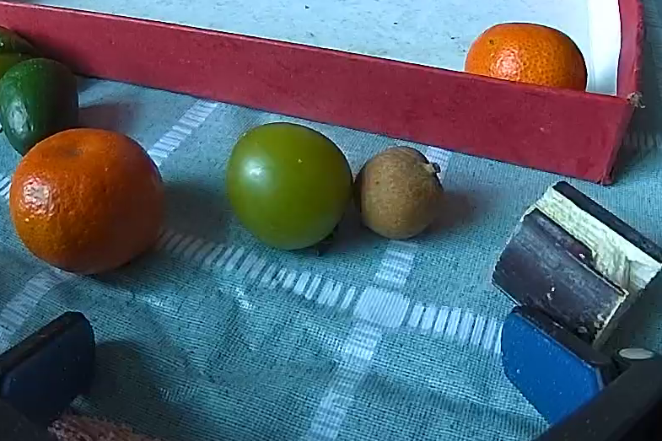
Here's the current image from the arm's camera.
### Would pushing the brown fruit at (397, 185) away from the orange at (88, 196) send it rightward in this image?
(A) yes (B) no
A

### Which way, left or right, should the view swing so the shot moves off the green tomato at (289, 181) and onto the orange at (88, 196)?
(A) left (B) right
A

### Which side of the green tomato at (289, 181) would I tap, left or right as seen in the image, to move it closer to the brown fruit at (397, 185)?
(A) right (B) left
B

